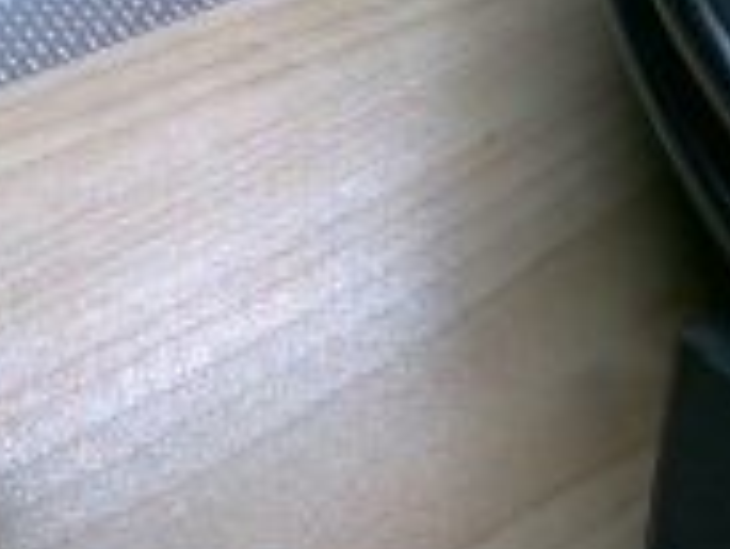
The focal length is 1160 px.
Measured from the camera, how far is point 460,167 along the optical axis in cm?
13.6

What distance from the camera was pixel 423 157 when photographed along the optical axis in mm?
136

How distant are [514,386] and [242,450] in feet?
0.096

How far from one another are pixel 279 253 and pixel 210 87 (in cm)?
2.4

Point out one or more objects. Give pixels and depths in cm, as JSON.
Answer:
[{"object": "bare desk", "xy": [183, 354], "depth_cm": 11.5}]

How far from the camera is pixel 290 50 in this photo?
14.2cm

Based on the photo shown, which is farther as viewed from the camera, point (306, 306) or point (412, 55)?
point (412, 55)

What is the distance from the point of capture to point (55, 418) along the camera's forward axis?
108 millimetres

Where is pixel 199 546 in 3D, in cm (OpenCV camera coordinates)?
(-1.5, 2.5, 10.5)

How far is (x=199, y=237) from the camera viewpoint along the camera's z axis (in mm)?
124

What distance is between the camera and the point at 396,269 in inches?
4.99

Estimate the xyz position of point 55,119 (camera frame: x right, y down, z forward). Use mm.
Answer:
(-35, -18, 129)

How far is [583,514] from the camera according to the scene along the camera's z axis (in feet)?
0.378

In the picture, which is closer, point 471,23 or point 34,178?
point 34,178

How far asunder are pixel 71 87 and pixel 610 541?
0.076 meters

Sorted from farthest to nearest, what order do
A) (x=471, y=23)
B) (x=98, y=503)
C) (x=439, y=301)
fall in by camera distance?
(x=471, y=23) → (x=439, y=301) → (x=98, y=503)

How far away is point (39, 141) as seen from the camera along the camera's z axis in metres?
0.126

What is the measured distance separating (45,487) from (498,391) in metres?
0.047
